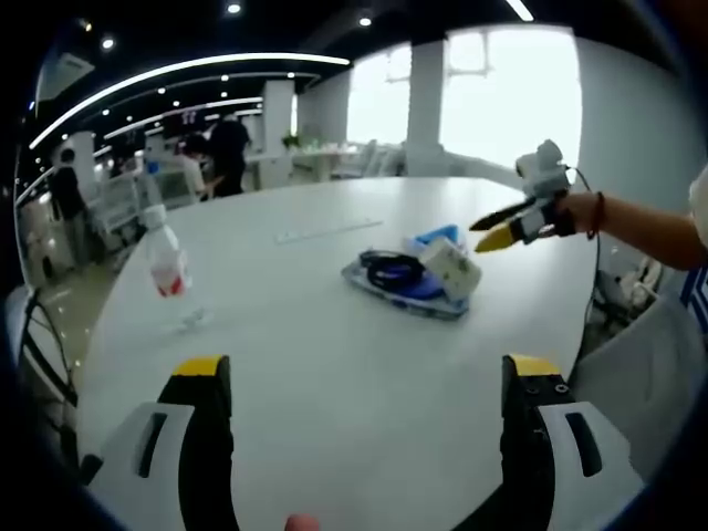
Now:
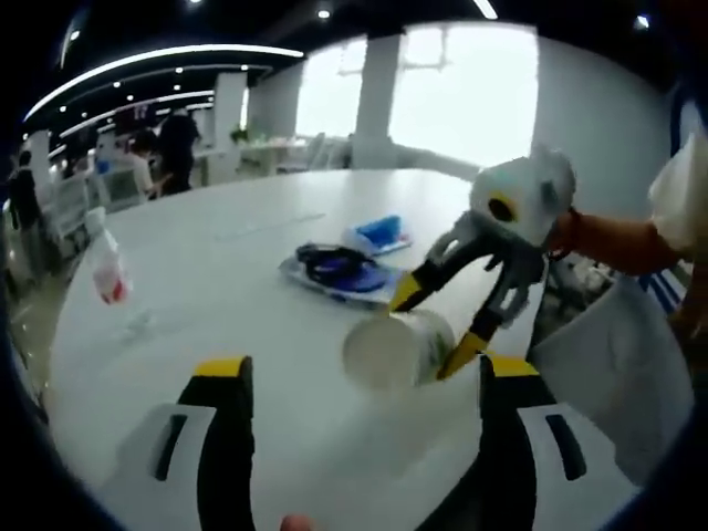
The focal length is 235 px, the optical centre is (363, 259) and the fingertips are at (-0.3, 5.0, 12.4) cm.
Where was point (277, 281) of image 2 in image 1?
[339, 285]
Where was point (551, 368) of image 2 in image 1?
[591, 385]
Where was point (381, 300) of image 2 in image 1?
[441, 307]
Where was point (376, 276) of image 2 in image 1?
[437, 283]
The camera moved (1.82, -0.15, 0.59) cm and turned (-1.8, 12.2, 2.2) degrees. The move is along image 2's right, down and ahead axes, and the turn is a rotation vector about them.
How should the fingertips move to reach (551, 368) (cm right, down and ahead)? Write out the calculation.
Match in image 1: (591, 385)
Lens distortion: too large to triangulate
Estimated depth ≈ 19.3 cm
Right of the camera ≈ 22.9 cm
Down from the camera ≈ 13.4 cm
From the fingertips = (right, down, depth) − fingertips = (22.9, 13.4, 19.3) − (-0.3, 5.0, 12.4) = (23.2, 8.4, 6.9) cm
Would the fingertips close on that exact spot? no
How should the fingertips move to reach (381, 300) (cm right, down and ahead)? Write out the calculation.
Match in image 1: (441, 307)
Lens distortion: small
Corrected for the turn = (441, 307) rotated by (1.8, -12.2, -2.2) degrees = (390, 295)
Shift in x = 390 − 381 = 9 px, too small to triangulate
Estimated depth ≈ 33.2 cm
Right of the camera = (x − centre x) × depth ÷ focal length = (381 − 363) × 33.2 ÷ 235 = 2.5 cm
Down from the camera = (y − centre y) × depth ÷ focal length = (300 − 259) × 33.2 ÷ 235 = 5.8 cm
From the fingertips = (right, down, depth) − fingertips = (2.5, 5.8, 33.2) − (-0.3, 5.0, 12.4) = (2.8, 0.8, 20.8) cm
Would the fingertips close on that exact spot? no
